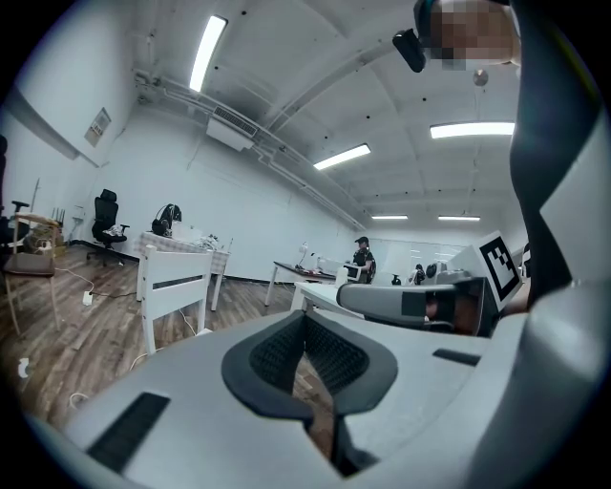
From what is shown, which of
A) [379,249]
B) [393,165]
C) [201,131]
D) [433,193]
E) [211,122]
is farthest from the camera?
[379,249]

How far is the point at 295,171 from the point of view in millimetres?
3828

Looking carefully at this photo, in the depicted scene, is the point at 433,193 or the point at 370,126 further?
the point at 433,193

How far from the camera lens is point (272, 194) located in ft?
12.192

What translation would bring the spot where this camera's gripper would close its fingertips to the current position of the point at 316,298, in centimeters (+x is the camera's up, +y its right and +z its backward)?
(-31.2, 6.8, -78.4)

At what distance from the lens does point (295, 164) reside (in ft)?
12.440

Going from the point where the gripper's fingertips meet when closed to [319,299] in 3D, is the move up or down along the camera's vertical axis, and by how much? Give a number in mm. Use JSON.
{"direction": "down", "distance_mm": 311}

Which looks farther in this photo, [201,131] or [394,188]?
[394,188]

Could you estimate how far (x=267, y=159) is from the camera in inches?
121.19

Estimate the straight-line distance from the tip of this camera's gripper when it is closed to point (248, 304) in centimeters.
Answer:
241.0

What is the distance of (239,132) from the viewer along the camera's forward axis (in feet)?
7.481

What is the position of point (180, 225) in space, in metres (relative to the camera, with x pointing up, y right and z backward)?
(0.188, -1.425, -1.351)

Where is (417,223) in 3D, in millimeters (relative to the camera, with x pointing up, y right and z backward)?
(763, 4488, -4839)

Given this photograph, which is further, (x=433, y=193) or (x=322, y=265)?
(x=433, y=193)

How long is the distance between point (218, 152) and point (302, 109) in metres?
2.026

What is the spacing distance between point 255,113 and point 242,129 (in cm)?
59.6

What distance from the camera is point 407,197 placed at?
4297 millimetres

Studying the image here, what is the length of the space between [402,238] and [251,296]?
18.617 feet

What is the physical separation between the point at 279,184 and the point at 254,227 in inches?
55.27

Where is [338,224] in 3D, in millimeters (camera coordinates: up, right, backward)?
(710, 1381, -5783)

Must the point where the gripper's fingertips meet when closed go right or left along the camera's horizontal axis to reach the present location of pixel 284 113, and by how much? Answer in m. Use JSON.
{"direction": "left", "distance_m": 0.372}

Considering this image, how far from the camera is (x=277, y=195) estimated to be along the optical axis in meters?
3.811

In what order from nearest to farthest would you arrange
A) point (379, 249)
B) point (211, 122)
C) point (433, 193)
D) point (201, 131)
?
1. point (211, 122)
2. point (201, 131)
3. point (433, 193)
4. point (379, 249)

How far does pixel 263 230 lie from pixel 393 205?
5087 millimetres

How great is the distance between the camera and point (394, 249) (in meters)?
0.734

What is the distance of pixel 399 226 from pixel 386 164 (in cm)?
302.0

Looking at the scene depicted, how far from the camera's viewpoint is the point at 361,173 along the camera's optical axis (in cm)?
398.2
